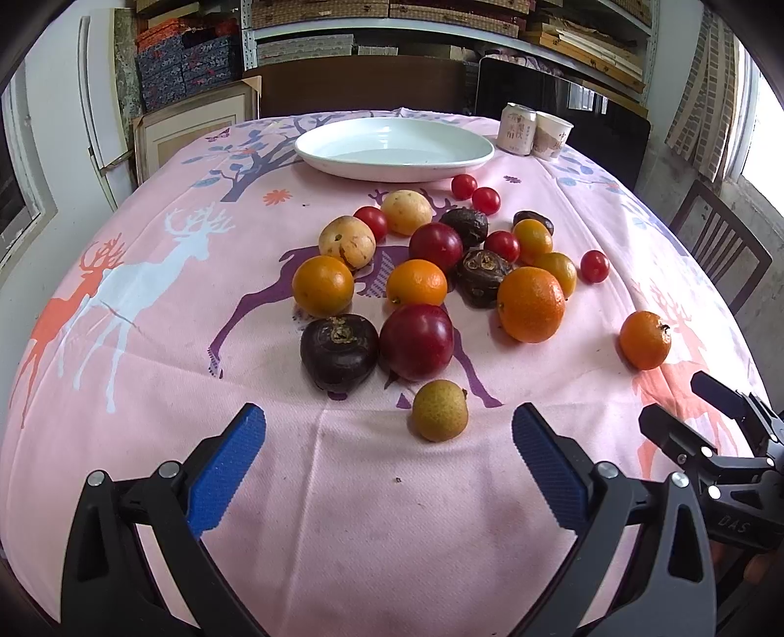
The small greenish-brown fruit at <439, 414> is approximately 0.025 m in width.
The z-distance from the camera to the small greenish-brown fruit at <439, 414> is 0.128 m.
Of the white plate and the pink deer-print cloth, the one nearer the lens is the pink deer-print cloth.
